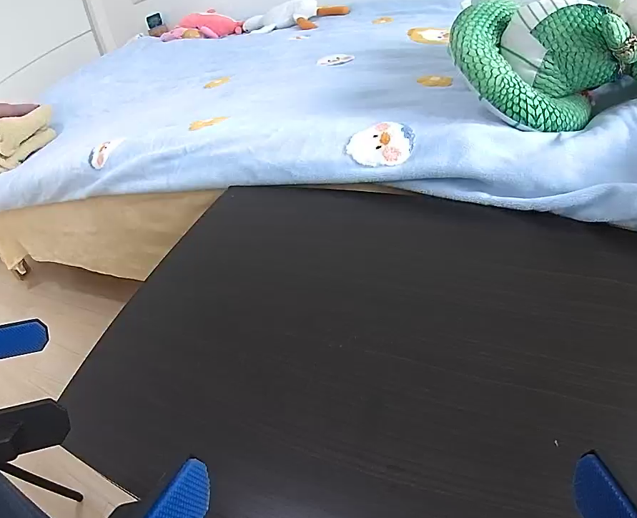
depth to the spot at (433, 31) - 103.2 cm
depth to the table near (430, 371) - 30.8 cm
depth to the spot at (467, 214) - 44.4 cm
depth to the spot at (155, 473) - 29.3 cm
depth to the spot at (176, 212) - 70.5 cm
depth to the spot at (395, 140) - 51.0 cm
